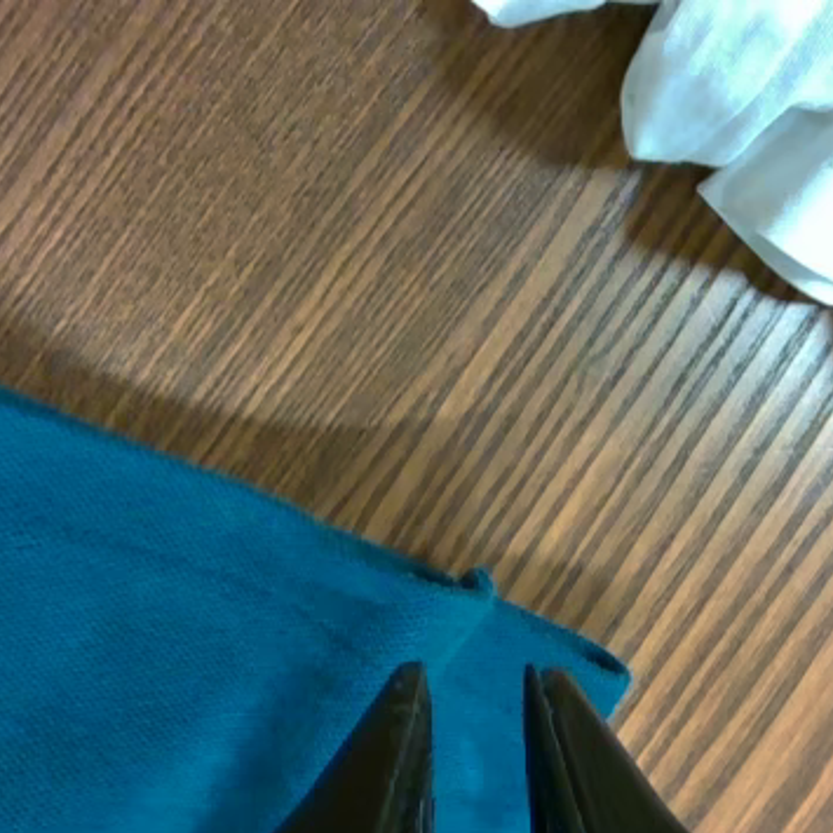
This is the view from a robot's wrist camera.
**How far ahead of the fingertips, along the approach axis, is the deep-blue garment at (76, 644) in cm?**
3.9 centimetres

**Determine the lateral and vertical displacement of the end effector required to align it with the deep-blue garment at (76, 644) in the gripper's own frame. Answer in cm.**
7.8 centimetres to the left and 2.6 centimetres down

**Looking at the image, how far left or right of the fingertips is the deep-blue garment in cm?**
7.8 centimetres to the left

